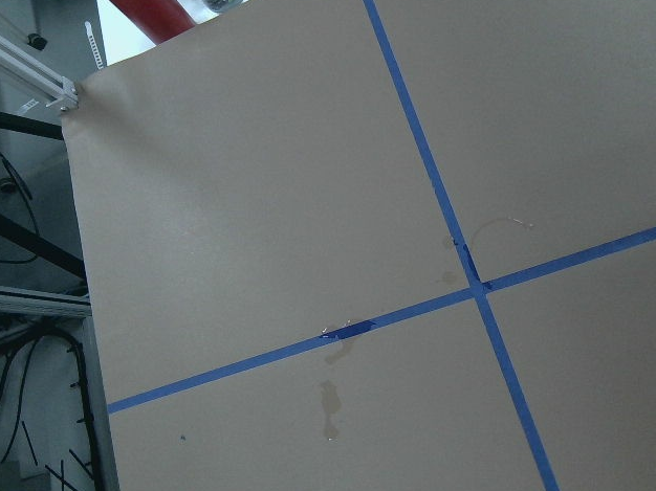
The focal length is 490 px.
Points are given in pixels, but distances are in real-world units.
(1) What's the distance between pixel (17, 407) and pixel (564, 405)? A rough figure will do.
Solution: 1600mm
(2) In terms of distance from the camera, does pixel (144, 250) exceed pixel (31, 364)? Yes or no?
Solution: no
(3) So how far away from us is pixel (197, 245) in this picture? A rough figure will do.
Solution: 523mm
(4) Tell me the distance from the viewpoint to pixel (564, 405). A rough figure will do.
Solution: 398mm
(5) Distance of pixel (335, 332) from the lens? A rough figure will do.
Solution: 463mm
